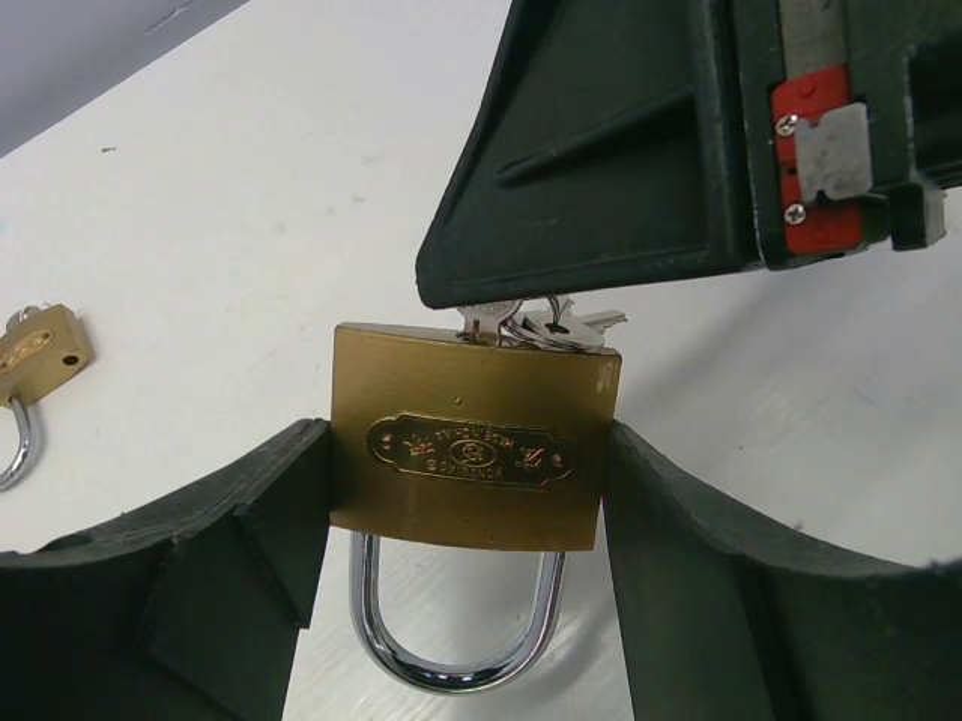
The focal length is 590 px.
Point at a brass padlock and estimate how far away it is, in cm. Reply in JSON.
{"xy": [472, 443], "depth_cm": 13.5}
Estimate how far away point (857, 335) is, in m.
0.233
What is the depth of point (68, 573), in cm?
5.4
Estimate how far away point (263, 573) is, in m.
0.099
